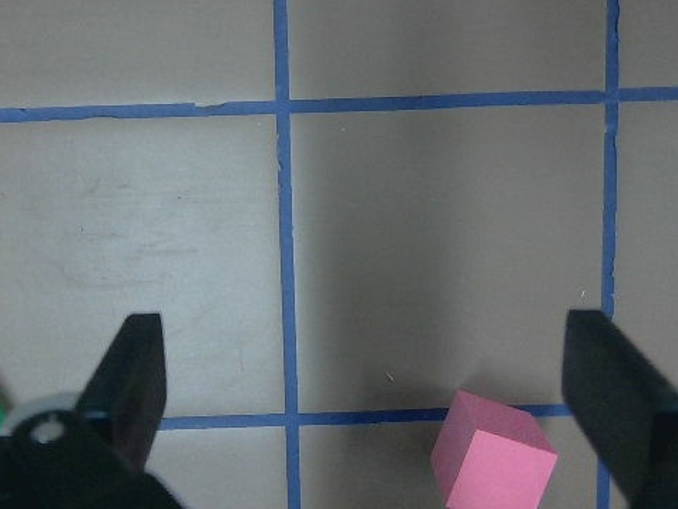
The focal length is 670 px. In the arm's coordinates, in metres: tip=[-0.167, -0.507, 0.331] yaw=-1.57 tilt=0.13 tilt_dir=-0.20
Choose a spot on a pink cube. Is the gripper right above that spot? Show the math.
Pink cube: pixel (494, 458)
Where the gripper would land: (330, 182)
Gap right in the image ≈ 0.107 m
Gap up in the image ≈ -0.180 m
Image right, in the arm's axes = (cos(yaw), sin(yaw)) = (cos(-1.57), sin(-1.57)) = (0.001, -1.000)
Image up, in the arm's axes = (-sin(yaw), cos(yaw)) = (1.000, 0.001)
Move = gap right × image right + gap up × image up = 0.107 × (0.001, -1.000) + (-0.180) × (1.000, 0.001) = (-0.180, -0.107) m
Goal = tip + move = (-0.167, -0.507) + (-0.180, -0.107) = (-0.347, -0.614) m
Distance to move = √((-0.180)² + (-0.107)²) = 0.209 m
Lined up (within 0.02 m)? 0.209 ≥ 0.02, so no
